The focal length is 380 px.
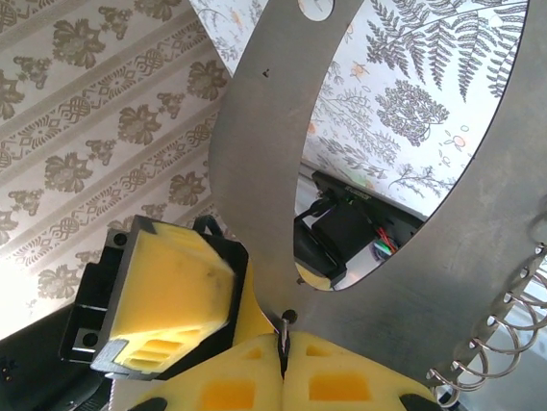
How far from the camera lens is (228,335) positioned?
0.169 m

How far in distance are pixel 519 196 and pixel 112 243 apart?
178mm

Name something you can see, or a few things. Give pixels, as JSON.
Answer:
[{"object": "keyring", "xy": [543, 304]}]

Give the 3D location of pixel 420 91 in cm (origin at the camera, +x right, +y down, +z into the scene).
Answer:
(10.0, -7.7, 25.4)

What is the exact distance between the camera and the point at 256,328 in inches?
5.74

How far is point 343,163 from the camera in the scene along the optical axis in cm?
43.7

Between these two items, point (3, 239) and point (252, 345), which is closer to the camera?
point (252, 345)

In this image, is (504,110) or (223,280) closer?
(223,280)

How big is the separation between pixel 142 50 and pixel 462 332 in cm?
59.0

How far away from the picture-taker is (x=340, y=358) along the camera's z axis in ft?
0.247

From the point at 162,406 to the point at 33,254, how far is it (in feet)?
2.176

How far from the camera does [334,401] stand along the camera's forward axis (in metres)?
0.064

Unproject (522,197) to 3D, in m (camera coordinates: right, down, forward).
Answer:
(0.102, -0.003, 0.151)

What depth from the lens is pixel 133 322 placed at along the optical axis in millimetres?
110

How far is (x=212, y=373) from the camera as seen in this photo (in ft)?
0.237

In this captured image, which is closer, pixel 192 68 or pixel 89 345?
pixel 89 345

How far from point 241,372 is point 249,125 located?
0.221ft

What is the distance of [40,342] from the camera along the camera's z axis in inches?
8.26
